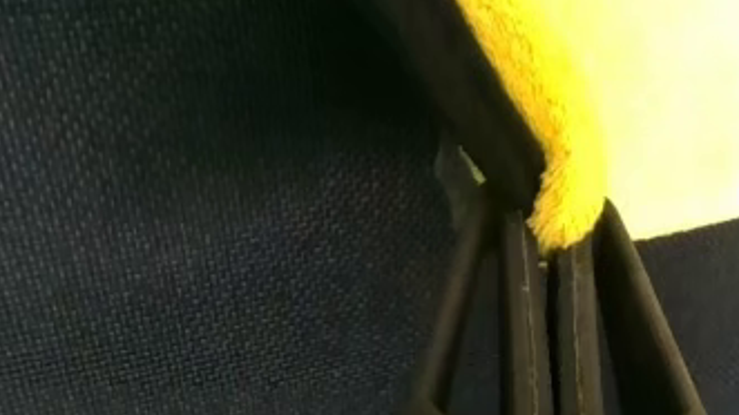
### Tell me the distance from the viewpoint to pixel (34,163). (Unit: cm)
12 cm.

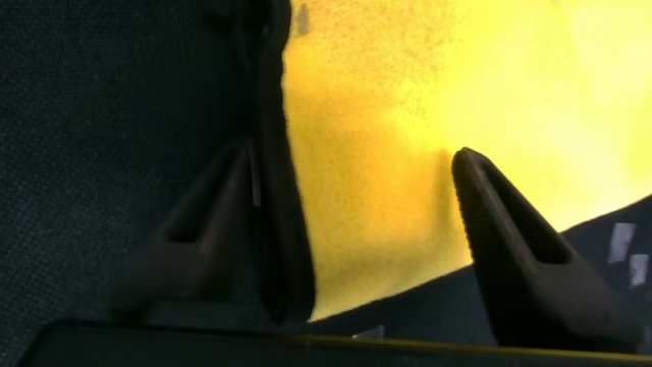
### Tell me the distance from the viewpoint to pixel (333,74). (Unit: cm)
12 cm.

